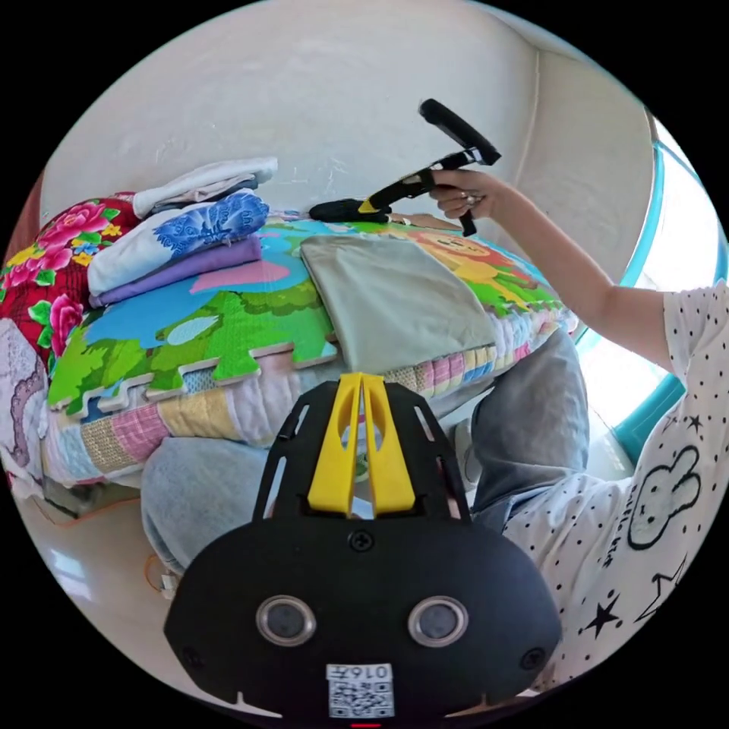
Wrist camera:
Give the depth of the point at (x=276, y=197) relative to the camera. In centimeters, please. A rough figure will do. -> 88 cm
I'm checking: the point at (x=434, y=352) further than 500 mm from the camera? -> no
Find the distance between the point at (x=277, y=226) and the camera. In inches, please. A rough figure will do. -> 27 in
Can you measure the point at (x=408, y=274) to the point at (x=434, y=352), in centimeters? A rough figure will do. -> 18 cm
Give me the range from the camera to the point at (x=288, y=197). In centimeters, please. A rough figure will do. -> 90 cm
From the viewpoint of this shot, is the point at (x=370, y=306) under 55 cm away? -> yes
